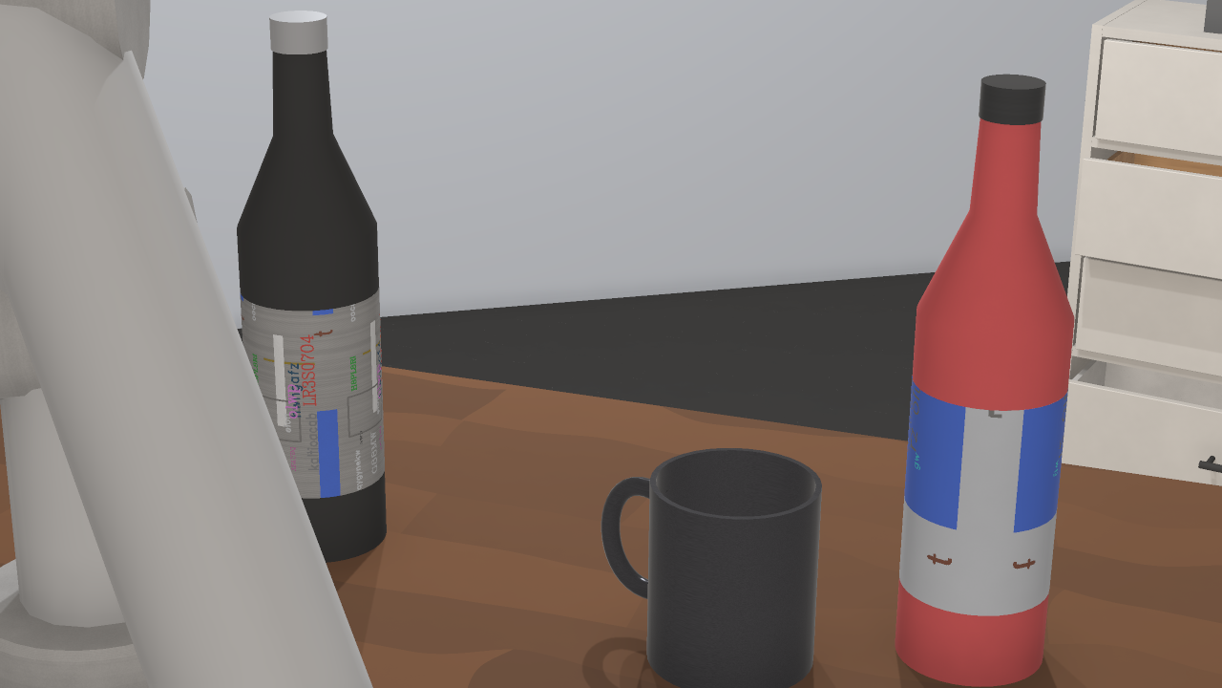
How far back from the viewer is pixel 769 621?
1.03 metres

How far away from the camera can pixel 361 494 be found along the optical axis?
3.850 feet

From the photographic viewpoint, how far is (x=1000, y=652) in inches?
41.29

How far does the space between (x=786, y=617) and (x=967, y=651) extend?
9.4 centimetres

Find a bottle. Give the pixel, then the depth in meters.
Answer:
[316, 300], 1.121 meters

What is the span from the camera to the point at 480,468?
1.30 meters

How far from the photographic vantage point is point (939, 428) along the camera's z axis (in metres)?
1.02

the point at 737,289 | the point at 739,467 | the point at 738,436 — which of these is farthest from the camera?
the point at 737,289

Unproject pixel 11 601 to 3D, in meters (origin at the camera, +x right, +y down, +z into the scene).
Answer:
(-0.301, 0.129, 1.055)

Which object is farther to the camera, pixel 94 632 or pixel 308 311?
pixel 308 311

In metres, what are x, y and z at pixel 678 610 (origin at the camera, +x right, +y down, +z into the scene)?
(0.033, 0.131, 1.037)

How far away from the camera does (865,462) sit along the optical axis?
1.31m

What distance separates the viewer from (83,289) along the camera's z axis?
78.6cm

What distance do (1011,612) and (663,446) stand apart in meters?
0.34

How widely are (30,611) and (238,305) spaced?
9.935 ft

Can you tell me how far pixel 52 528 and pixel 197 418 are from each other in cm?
26.7

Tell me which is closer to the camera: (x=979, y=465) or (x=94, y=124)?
(x=94, y=124)

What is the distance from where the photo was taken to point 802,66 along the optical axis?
4.17 metres
